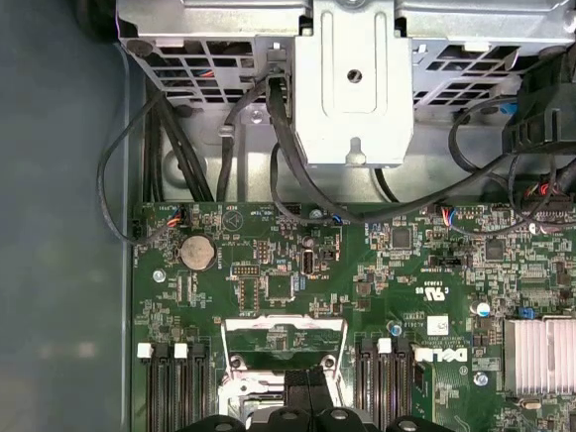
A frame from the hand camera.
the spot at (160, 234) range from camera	22.0 centimeters
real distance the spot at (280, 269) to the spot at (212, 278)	4.1 centimeters
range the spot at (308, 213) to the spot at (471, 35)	12.3 centimeters
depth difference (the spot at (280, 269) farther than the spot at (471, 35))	7.1 centimeters
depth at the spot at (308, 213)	24.0 centimeters
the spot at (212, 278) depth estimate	23.6 centimeters
